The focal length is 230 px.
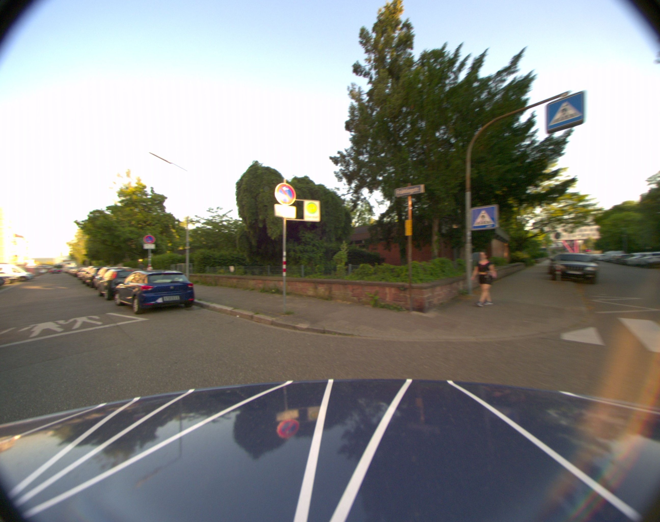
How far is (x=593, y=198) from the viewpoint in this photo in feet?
89.4

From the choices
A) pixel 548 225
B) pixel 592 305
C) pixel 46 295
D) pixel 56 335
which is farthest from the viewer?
pixel 548 225

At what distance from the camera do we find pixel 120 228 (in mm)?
28849

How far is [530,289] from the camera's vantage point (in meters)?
11.0

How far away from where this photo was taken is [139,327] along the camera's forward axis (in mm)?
6536

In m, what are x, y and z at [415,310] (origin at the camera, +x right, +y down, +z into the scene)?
(2.25, 1.25, 6.16)

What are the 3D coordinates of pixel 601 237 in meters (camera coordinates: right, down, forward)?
(75.81, -7.18, 64.99)

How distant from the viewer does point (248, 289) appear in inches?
466

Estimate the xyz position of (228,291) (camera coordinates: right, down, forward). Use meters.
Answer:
(-5.56, 1.50, 12.56)

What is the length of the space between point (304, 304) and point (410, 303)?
3.76 metres

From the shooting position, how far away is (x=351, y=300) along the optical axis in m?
7.63

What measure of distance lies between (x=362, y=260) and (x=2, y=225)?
251 ft

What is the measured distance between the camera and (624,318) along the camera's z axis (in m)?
6.28

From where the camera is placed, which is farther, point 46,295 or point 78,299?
point 46,295

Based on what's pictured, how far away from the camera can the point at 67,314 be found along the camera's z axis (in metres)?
8.48

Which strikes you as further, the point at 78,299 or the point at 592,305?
the point at 78,299

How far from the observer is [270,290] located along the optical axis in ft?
34.6

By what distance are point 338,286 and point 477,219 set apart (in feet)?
18.3

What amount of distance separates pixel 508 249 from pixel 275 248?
3345cm

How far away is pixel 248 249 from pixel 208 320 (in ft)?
16.5

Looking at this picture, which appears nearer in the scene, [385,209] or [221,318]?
[221,318]

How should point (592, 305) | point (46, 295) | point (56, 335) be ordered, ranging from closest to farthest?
point (56, 335)
point (592, 305)
point (46, 295)

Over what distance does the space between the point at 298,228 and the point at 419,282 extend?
7.63 meters
